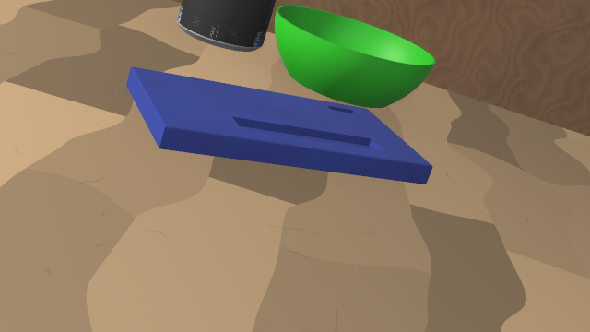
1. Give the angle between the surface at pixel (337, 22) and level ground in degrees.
81°.
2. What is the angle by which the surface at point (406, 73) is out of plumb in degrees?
10°.
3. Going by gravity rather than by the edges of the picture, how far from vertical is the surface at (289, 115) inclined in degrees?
90°.
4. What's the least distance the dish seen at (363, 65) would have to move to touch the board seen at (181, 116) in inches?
1.0 inches.
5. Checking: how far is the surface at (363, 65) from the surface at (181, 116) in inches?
6.5 inches.
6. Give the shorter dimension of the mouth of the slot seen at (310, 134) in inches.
0.7 inches.
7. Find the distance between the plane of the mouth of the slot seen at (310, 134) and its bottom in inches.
0.2 inches.
